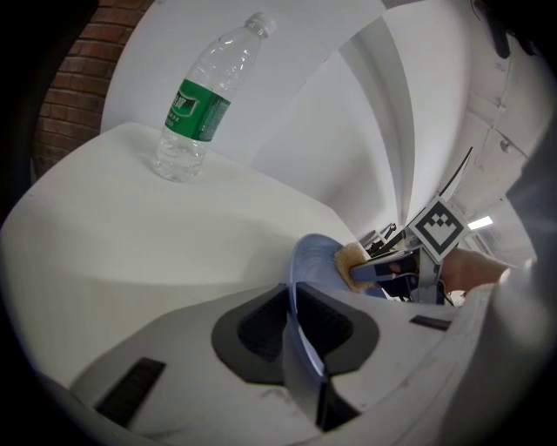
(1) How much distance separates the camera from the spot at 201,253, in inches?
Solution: about 4.6 in
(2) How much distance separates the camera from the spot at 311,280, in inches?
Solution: about 6.6 in
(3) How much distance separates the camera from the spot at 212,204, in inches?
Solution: about 6.9 in
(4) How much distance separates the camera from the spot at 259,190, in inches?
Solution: about 12.3 in
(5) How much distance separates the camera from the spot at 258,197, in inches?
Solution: about 11.2 in
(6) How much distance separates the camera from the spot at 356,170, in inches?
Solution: about 27.9 in
